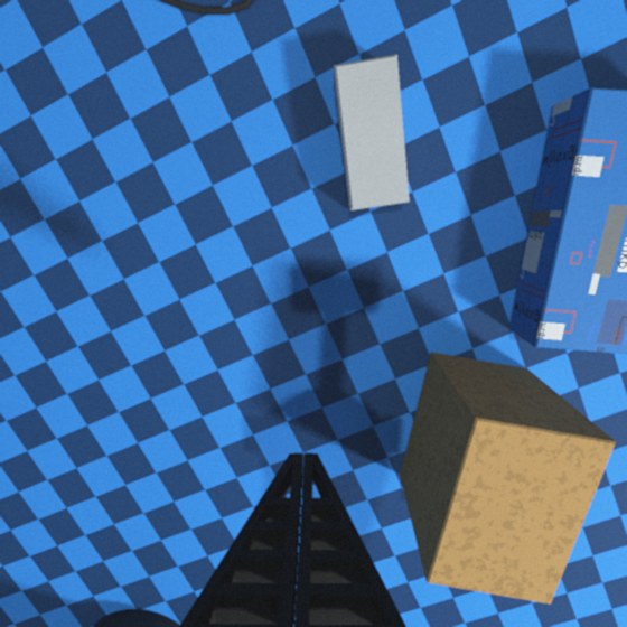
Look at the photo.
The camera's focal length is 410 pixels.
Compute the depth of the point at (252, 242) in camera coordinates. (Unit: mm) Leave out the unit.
232
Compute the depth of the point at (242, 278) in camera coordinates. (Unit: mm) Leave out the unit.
237
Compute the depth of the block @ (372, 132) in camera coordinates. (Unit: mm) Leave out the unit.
192
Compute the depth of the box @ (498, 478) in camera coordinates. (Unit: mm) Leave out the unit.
172
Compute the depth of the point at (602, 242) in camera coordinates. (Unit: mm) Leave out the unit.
191
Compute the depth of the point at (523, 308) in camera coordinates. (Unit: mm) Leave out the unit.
221
